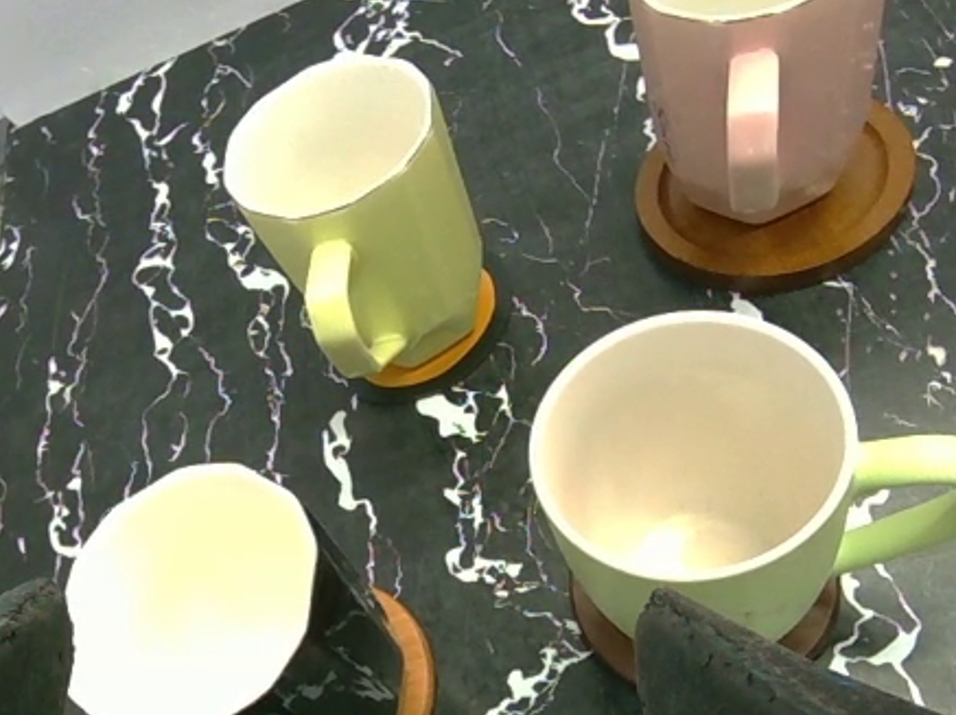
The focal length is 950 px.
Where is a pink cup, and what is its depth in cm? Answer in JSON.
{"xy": [753, 25], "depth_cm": 29.3}
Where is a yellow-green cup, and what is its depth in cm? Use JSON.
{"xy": [707, 466], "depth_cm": 30.0}
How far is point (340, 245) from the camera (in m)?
0.336
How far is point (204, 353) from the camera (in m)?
0.482
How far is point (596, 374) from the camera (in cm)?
27.0
